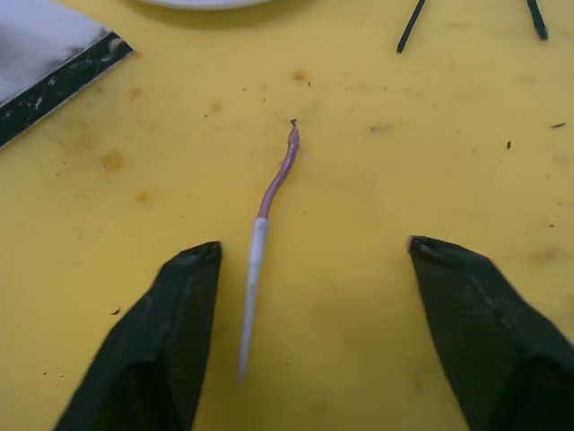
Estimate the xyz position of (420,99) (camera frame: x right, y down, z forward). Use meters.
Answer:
(0.053, -0.047, 0.142)

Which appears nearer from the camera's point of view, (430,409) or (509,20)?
(430,409)

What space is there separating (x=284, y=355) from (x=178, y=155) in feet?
0.253

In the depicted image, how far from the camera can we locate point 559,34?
0.545ft

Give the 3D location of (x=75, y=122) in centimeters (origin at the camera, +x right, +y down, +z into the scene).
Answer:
(-8.2, -3.5, 13.3)

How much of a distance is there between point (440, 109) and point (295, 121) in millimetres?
59

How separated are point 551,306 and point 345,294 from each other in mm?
59

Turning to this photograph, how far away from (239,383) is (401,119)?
0.355 feet

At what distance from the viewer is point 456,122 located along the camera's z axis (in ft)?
0.446

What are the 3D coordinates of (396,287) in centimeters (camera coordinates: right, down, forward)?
(3.2, 2.1, 10.2)

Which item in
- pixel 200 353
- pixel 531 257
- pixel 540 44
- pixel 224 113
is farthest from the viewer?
pixel 540 44

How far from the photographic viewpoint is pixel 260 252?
0.106 metres

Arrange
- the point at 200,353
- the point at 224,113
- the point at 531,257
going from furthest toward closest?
the point at 224,113 > the point at 531,257 > the point at 200,353

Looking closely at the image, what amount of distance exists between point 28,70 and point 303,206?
4.91 inches

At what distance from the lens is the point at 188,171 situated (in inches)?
4.79

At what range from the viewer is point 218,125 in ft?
0.435

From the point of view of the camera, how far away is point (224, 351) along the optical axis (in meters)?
0.092

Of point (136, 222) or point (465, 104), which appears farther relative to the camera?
point (465, 104)

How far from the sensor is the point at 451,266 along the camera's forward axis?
0.087 m

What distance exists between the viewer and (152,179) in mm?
120

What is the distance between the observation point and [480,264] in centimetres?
8.4

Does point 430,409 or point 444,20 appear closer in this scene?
point 430,409

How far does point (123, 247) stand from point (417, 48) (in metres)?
0.148
